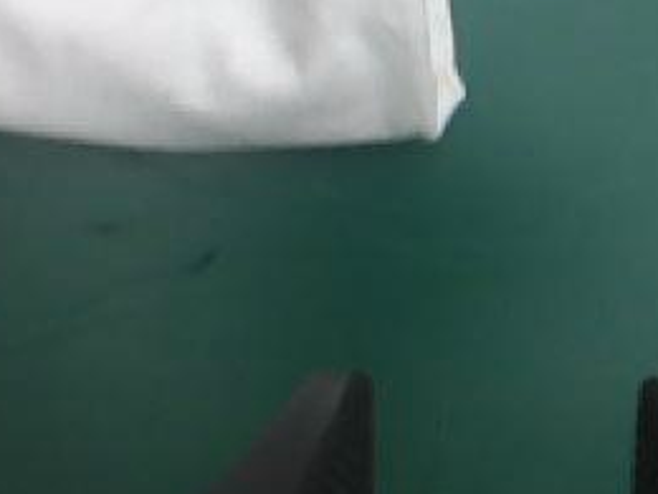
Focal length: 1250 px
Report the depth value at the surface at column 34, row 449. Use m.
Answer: around 0.249 m
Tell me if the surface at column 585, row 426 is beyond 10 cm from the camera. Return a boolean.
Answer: true
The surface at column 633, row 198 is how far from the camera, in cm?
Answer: around 24.0 cm
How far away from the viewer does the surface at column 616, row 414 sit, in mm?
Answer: around 246 mm
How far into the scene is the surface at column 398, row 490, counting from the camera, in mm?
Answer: around 249 mm
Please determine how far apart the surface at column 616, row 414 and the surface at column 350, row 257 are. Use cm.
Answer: around 6.1 cm
